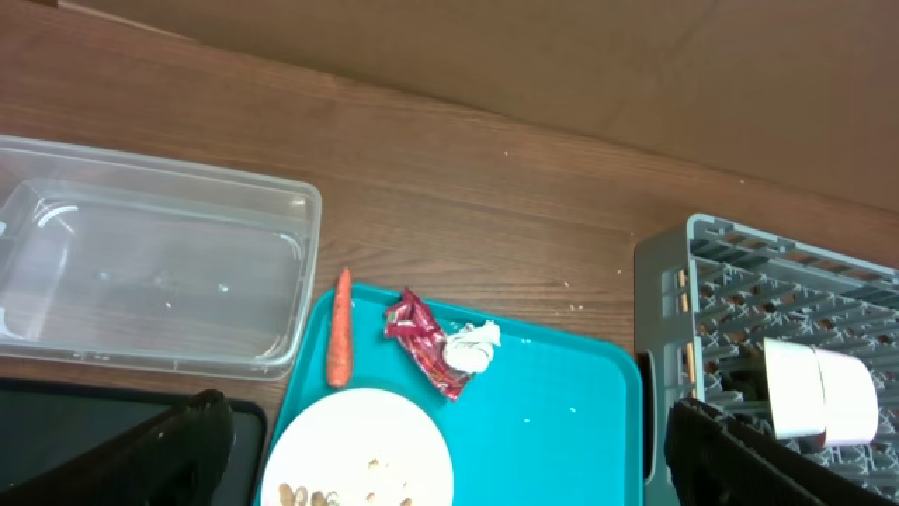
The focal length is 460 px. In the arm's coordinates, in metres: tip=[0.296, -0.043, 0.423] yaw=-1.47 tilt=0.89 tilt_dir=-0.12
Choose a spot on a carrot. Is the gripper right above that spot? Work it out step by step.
Carrot: pixel (339, 364)
Going straight down, the gripper lands at: (342, 439)
Error right in the image ≈ -0.011 m
Error up in the image ≈ 0.073 m
Image right, in the arm's axes = (cos(yaw), sin(yaw)) = (cos(-1.47), sin(-1.47)) = (0.101, -0.995)
Image up, in the arm's axes = (-sin(yaw), cos(yaw)) = (0.995, 0.101)
Move = error right × image right + error up × image up = -0.011 × (0.101, -0.995) + 0.073 × (0.995, 0.101) = (0.072, 0.018) m
Goal = tip + move = (0.296, -0.043) + (0.072, 0.018) = (0.368, -0.025) m
Length of the move = √(0.072² + 0.018²) = 0.074 m
Lined up (within 0.02 m)? 0.074 ≥ 0.02, so no
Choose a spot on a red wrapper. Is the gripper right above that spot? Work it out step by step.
Red wrapper: pixel (413, 328)
Going straight down, the gripper lands at: (342, 439)
Error right in the image ≈ 0.066 m
Error up in the image ≈ 0.117 m
Image right, in the arm's axes = (cos(yaw), sin(yaw)) = (cos(-1.47), sin(-1.47)) = (0.101, -0.995)
Image up, in the arm's axes = (-sin(yaw), cos(yaw)) = (0.995, 0.101)
Move = error right × image right + error up × image up = 0.066 × (0.101, -0.995) + 0.117 × (0.995, 0.101) = (0.123, -0.054) m
Goal = tip + move = (0.296, -0.043) + (0.123, -0.054) = (0.419, -0.097) m
Length of the move = √(0.123² + (-0.054)²) = 0.134 m
Lined up (within 0.02 m)? 0.134 ≥ 0.02, so no
